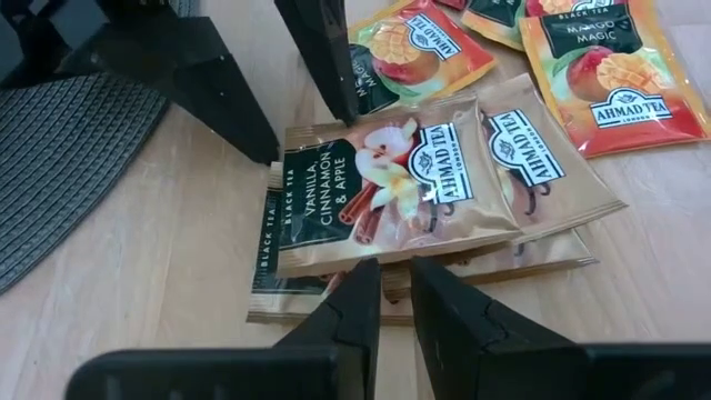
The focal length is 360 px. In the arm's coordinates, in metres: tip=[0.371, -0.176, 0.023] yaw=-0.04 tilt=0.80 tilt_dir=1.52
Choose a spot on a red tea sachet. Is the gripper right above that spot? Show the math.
Red tea sachet: pixel (623, 100)
Spot straight below the gripper: (387, 280)
Gap right in the picture ~ 0.106 m
Gap up in the picture ~ 0.078 m
Picture right, in the arm's axes = (cos(yaw), sin(yaw)) = (cos(-0.04), sin(-0.04)) = (0.999, -0.040)
Picture up, in the arm's axes = (-sin(yaw), cos(yaw)) = (0.040, 0.999)
Move = gap right * picture right + gap up * picture up = 0.106 * (0.999, -0.040) + 0.078 * (0.040, 0.999) = (0.109, 0.074) m
Goal = tip + move = (0.371, -0.176) + (0.109, 0.074) = (0.480, -0.102) m
Distance to move = sqrt(0.109**2 + 0.074**2) = 0.132 m
Lined up (within 0.02 m)? 0.132 >= 0.02, so no
